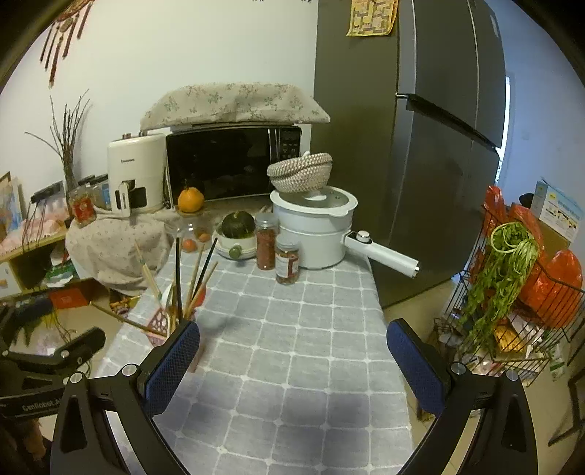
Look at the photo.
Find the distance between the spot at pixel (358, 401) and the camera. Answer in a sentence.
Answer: The camera is 31 centimetres from the spot at pixel (358, 401).
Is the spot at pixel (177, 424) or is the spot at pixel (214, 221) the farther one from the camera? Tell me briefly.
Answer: the spot at pixel (214, 221)
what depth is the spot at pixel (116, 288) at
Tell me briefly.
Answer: Close to 68 centimetres.
